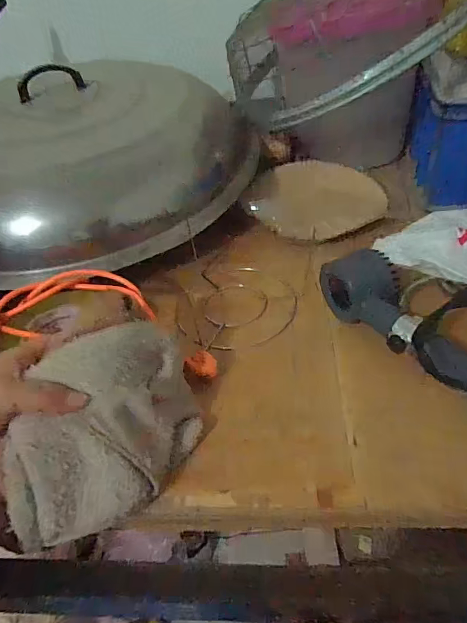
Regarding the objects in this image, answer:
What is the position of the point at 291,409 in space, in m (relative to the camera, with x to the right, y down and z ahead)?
(0.056, 0.095, 0.404)

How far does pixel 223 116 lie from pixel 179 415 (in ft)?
1.744

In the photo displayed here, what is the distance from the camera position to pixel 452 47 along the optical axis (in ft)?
1.981

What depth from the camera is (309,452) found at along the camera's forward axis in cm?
36.9

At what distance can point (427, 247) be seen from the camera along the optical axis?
444 mm

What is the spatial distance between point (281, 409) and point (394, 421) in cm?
10.2

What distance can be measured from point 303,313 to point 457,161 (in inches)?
13.11

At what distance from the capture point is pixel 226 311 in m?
0.512

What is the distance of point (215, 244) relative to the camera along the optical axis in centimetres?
56.9

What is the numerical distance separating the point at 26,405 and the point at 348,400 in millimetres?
276

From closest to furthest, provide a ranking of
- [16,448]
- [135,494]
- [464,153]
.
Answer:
[16,448] < [135,494] < [464,153]

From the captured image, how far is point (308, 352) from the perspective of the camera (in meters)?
0.453

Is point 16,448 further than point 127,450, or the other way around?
point 127,450

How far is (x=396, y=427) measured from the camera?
0.370 meters

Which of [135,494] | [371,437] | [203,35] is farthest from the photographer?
[203,35]

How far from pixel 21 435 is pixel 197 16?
3.875 ft

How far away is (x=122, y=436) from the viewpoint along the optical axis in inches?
12.74

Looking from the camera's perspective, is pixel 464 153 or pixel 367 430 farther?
pixel 464 153

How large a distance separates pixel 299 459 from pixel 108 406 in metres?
0.169

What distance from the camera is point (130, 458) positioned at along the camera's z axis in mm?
324

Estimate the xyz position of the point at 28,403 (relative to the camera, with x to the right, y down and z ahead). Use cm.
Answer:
(-14.8, 6.6, 30.3)

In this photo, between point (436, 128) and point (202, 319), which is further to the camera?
point (436, 128)

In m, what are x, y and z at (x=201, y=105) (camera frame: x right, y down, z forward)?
(-0.053, -0.339, 0.687)
